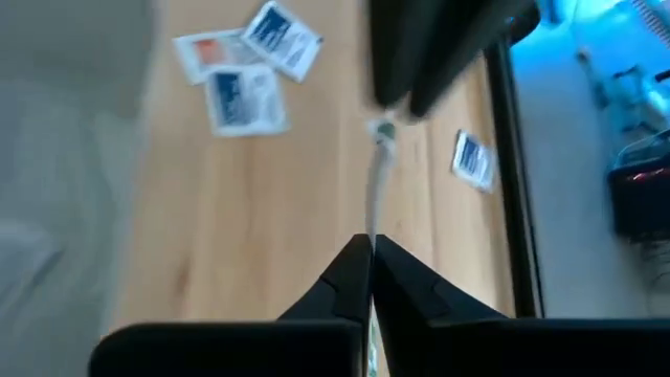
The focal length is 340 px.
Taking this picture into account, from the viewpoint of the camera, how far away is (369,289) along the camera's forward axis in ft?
0.240

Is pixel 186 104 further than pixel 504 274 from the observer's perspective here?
No

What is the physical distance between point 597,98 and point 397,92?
325.2 centimetres

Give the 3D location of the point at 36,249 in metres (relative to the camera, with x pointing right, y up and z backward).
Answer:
(-0.139, -0.028, -0.151)

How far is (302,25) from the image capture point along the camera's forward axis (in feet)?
0.864

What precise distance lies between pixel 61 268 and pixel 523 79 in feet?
8.162

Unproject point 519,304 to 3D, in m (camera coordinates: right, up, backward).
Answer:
(0.163, -0.106, -0.307)

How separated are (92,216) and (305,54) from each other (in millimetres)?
176

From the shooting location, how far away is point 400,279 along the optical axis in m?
0.073

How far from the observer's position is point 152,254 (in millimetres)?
178

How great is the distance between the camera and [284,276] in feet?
0.693

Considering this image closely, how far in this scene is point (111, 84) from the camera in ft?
0.599

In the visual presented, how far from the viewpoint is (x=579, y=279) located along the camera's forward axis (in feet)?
6.362

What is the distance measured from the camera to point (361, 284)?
0.071 meters

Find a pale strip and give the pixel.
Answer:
(378, 189)

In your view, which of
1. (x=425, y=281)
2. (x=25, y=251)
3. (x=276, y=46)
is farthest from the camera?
(x=276, y=46)

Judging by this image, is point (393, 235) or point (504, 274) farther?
point (504, 274)

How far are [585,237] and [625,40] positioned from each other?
2048mm
